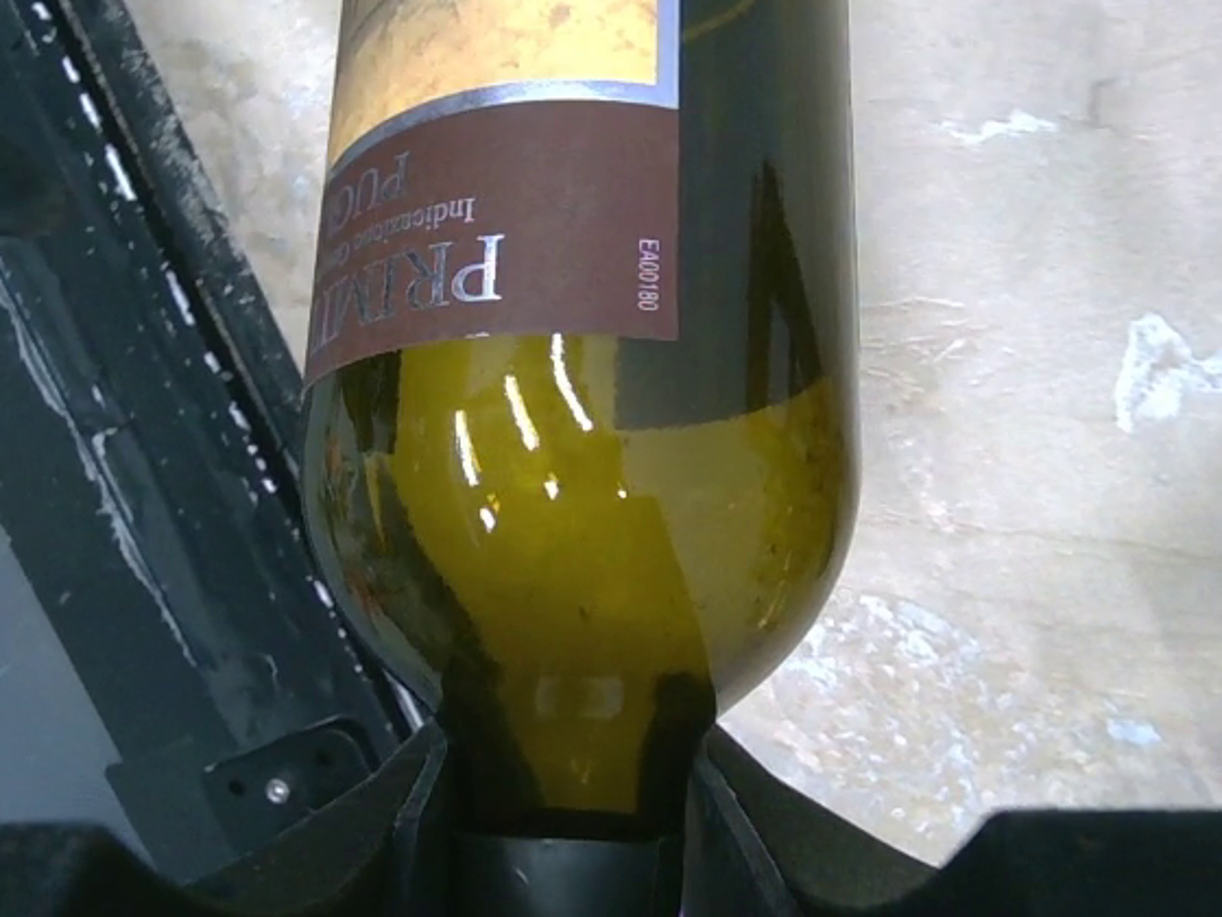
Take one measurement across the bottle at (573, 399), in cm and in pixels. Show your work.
True span ≈ 6.5 cm
Edge pixels: (306, 399), (854, 399)
Apparent span = 854 − 306 = 548 px
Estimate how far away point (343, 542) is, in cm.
10.9
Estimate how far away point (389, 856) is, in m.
0.083
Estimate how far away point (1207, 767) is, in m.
0.292
